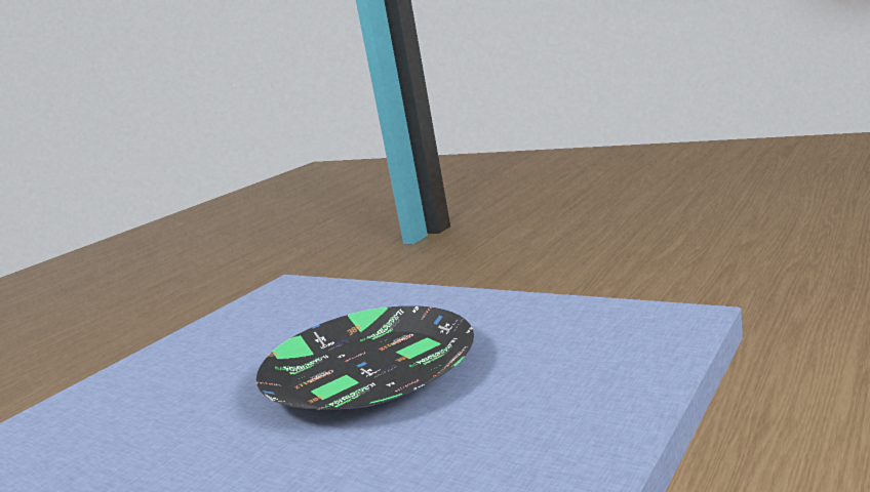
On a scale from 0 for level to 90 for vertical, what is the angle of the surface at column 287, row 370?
31°

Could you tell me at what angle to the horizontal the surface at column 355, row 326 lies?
31°

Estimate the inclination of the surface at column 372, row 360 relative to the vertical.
90°

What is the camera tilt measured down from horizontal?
17°

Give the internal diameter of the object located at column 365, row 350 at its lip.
17.2 cm

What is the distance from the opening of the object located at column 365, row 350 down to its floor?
1.4 cm

